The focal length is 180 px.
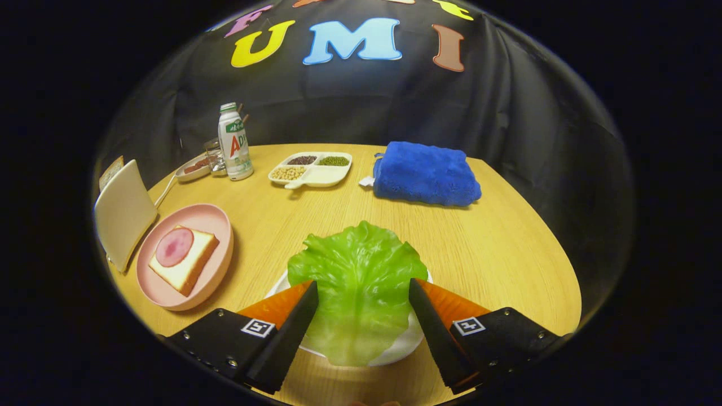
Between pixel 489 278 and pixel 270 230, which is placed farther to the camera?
pixel 270 230

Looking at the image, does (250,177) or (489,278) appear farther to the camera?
(250,177)

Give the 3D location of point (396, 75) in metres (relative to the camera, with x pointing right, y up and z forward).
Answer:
(0.103, 0.528, 0.458)

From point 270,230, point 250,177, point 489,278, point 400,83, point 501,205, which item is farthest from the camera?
point 400,83

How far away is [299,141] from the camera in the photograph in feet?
2.060

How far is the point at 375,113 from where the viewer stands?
558mm

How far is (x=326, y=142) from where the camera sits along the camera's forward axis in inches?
24.82

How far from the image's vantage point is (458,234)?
227 mm

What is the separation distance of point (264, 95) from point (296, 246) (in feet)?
2.320

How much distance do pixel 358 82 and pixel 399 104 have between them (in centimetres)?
16.8

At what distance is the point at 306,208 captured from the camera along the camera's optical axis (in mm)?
265

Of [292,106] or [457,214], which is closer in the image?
[457,214]

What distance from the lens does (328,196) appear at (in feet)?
0.944

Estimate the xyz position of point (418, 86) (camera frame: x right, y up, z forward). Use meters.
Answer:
(0.183, 0.492, 0.482)

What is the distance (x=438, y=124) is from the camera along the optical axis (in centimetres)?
56.9

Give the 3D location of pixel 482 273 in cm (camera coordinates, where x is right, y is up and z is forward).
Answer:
(13.5, -8.4, 17.1)

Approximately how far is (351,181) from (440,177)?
0.154 metres

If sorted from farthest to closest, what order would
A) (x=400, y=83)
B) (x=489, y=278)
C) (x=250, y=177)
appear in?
(x=400, y=83) > (x=250, y=177) > (x=489, y=278)

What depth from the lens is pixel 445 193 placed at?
0.269 m

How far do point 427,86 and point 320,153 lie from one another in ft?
1.558

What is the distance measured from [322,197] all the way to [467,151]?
62.6 centimetres

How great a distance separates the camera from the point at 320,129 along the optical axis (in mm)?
597

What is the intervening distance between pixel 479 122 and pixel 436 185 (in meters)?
0.544
